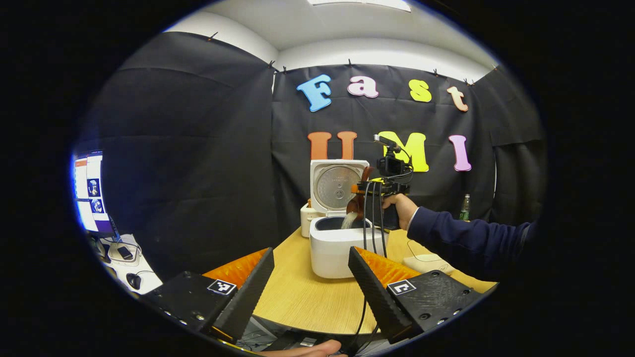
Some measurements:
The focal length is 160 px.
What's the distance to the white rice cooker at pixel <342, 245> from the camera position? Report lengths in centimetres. 37.8 cm
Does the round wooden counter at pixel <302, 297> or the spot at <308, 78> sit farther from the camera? the spot at <308, 78>
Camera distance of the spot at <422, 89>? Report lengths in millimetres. 821 mm
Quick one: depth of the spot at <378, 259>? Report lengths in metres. 0.113 m
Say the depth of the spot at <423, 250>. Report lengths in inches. 19.8 in
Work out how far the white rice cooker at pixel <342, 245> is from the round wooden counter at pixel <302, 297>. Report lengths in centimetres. 20.8 cm
